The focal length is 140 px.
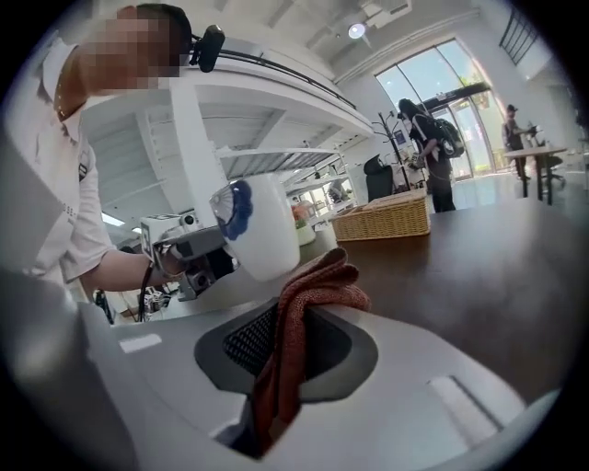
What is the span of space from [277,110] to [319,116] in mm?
812

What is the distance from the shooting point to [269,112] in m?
1.93

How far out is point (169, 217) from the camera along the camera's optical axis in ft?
0.60

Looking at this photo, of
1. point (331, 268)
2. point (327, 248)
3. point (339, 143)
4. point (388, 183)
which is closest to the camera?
point (331, 268)

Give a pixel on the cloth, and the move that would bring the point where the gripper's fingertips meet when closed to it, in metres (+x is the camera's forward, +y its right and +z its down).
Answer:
(304,304), offset (-0.021, 0.014, -0.004)

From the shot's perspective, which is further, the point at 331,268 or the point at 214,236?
the point at 214,236

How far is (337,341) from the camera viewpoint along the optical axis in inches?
2.38

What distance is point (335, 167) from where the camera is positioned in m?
2.03

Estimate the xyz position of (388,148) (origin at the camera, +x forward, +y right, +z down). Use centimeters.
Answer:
(343.7, 297.3, -256.9)

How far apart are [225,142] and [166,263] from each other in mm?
2917

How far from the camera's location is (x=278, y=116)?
1.92m

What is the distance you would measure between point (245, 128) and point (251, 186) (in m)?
2.82

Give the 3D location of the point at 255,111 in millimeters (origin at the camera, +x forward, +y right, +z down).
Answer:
(1796, -615, -1935)

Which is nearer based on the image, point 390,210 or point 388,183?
point 390,210

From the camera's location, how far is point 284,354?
3.17 inches

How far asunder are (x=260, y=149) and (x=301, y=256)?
1.23 metres

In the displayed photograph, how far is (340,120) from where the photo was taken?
2479mm

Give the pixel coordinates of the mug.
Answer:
(262,225)

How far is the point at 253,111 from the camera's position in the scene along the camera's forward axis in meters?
1.78
